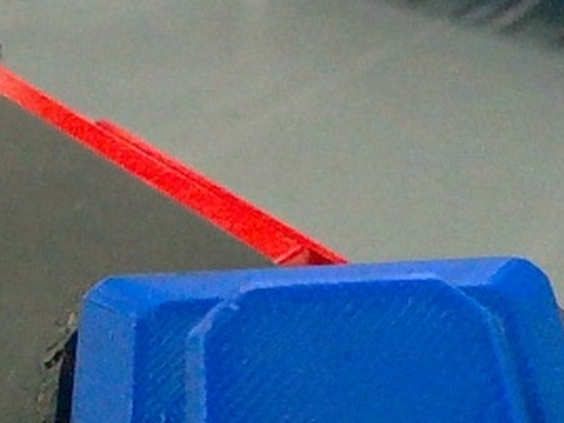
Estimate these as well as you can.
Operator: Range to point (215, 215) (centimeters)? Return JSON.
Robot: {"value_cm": 59.3}
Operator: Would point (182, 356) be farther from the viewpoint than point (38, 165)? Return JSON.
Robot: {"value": false}
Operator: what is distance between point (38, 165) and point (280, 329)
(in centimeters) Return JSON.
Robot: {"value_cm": 59.0}
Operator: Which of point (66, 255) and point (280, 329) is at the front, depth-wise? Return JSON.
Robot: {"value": "point (280, 329)"}
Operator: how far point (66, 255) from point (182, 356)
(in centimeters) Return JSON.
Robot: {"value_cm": 49.3}
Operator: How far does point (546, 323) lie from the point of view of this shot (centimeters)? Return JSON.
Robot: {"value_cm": 8.3}
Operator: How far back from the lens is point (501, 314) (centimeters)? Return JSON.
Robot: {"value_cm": 8.2}
